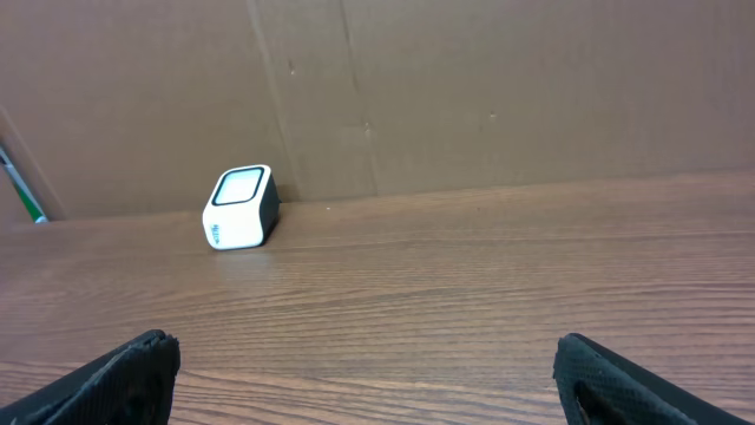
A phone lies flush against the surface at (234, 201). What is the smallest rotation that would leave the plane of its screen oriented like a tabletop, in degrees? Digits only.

18

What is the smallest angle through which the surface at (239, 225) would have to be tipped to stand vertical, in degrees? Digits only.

7

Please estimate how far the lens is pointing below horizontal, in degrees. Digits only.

25

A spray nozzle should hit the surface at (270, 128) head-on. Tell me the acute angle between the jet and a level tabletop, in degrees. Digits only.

0

